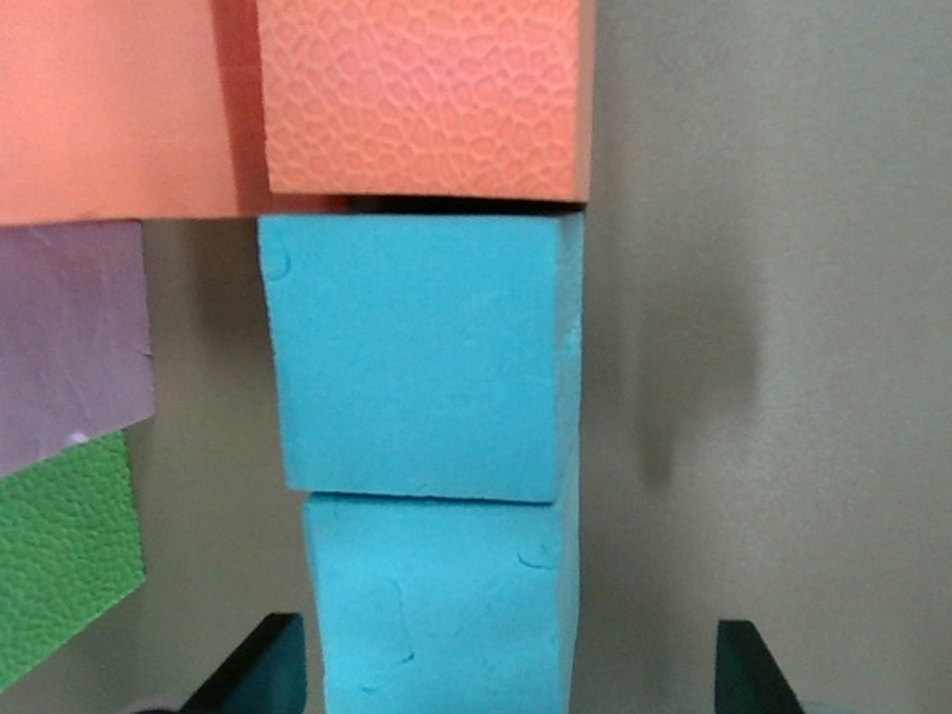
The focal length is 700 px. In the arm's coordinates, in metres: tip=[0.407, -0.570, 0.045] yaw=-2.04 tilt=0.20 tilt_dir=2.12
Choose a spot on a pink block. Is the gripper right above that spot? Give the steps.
Pink block: pixel (64, 375)
Where the gripper would land: (512, 655)
Offset right in the picture ~ -0.118 m
Offset up in the picture ~ 0.063 m
Picture right, in the arm's axes = (cos(yaw), sin(yaw)) = (cos(-2.04), sin(-2.04)) = (-0.452, -0.892)
Picture up, in the arm's axes = (-sin(yaw), cos(yaw)) = (0.892, -0.452)
Move = offset right * picture right + offset up * picture up = -0.118 * (-0.452, -0.892) + 0.063 * (0.892, -0.452) = (0.110, 0.077) m
Target = tip + move = (0.407, -0.570) + (0.110, 0.077) = (0.517, -0.493) m
Distance to move = sqrt(0.110**2 + 0.077**2) = 0.134 m
Lined up (within 0.02 m)? 0.134 >= 0.02, so no
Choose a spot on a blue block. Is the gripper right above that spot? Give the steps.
Blue block: pixel (425, 329)
Where the gripper would land: (512, 655)
Offset right in the picture ~ -0.013 m
Offset up in the picture ~ 0.080 m
Picture right, in the arm's axes = (cos(yaw), sin(yaw)) = (cos(-2.04), sin(-2.04)) = (-0.452, -0.892)
Picture up, in the arm's axes = (-sin(yaw), cos(yaw)) = (0.892, -0.452)
Move = offset right * picture right + offset up * picture up = -0.013 * (-0.452, -0.892) + 0.080 * (0.892, -0.452) = (0.077, -0.025) m
Target = tip + move = (0.407, -0.570) + (0.077, -0.025) = (0.484, -0.595) m
Distance to move = sqrt(0.077**2 + (-0.025)**2) = 0.081 m
Lined up (within 0.02 m)? 0.081 >= 0.02, so no
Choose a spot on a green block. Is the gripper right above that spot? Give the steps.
Green block: pixel (55, 526)
Where the gripper would land: (512, 655)
Offset right in the picture ~ -0.133 m
Offset up in the picture ~ 0.019 m
Picture right, in the arm's axes = (cos(yaw), sin(yaw)) = (cos(-2.04), sin(-2.04)) = (-0.452, -0.892)
Picture up, in the arm's axes = (-sin(yaw), cos(yaw)) = (0.892, -0.452)
Move = offset right * picture right + offset up * picture up = -0.133 * (-0.452, -0.892) + 0.019 * (0.892, -0.452) = (0.077, 0.110) m
Target = tip + move = (0.407, -0.570) + (0.077, 0.110) = (0.484, -0.460) m
Distance to move = sqrt(0.077**2 + 0.110**2) = 0.134 m
Lined up (within 0.02 m)? 0.134 >= 0.02, so no
